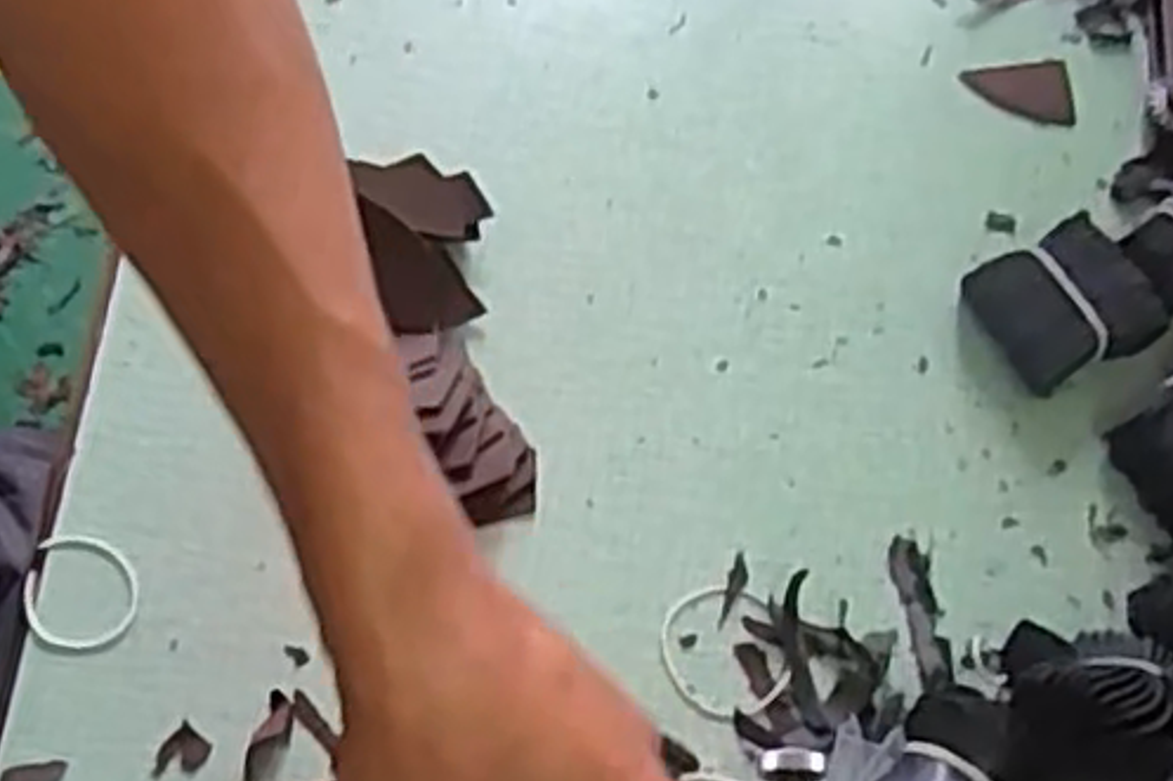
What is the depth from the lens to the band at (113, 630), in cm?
53.9
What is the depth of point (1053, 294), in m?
0.594
